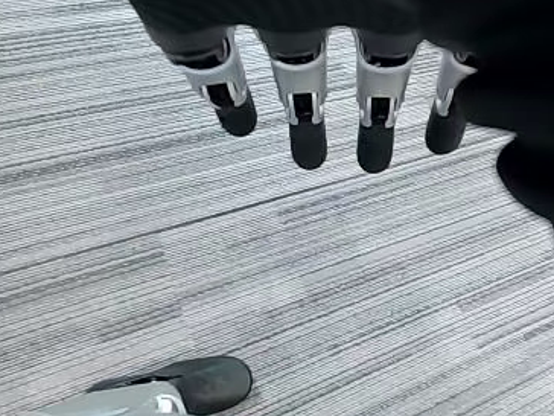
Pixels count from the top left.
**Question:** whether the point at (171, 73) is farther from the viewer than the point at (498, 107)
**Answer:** Yes.

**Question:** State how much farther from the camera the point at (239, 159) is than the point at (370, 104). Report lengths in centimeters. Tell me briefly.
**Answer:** 41.4 cm, approximately.

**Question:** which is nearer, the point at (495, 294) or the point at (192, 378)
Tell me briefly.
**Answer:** The point at (192, 378), it seems.

